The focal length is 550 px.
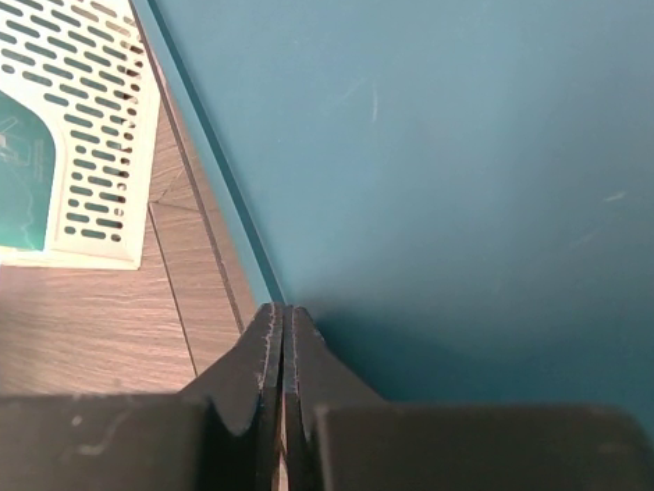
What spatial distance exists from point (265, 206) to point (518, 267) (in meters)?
0.079

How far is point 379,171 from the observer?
0.445ft

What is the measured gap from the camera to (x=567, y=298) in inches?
4.06

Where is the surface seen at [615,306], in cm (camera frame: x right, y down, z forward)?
(5.0, 1.1, 9.8)

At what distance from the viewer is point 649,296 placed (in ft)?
0.310

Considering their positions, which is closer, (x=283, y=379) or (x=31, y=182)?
(x=283, y=379)

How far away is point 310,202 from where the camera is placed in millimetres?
151

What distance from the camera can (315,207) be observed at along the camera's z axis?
0.150 m

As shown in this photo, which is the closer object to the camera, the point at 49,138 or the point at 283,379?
the point at 283,379

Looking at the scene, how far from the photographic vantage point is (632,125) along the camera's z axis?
0.098 meters

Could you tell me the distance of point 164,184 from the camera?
47.0cm

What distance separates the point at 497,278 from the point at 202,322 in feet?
1.041

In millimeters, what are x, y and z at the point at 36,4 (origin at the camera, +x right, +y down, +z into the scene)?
(-227, -188, 413)

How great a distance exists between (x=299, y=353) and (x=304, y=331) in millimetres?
14

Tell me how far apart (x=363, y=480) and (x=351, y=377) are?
63 millimetres

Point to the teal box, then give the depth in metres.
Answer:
[475, 130], 0.119 metres

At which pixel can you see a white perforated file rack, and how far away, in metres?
(31, 88), 0.416 metres

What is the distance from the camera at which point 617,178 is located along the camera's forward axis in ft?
0.325

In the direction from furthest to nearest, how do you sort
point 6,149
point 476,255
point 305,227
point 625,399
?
1. point 6,149
2. point 305,227
3. point 476,255
4. point 625,399
